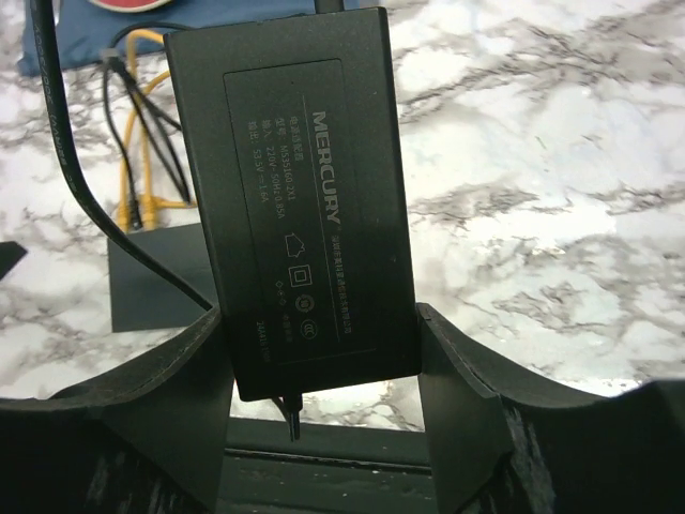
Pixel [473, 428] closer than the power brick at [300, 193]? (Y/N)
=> Y.
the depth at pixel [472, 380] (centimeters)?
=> Close to 8.2 cm.
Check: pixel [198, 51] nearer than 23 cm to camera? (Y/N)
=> Y.
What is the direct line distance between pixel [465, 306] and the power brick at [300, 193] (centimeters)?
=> Straight line: 28.8 cm.
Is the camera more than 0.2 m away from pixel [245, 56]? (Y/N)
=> N.
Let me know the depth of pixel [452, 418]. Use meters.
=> Close to 0.098 m.
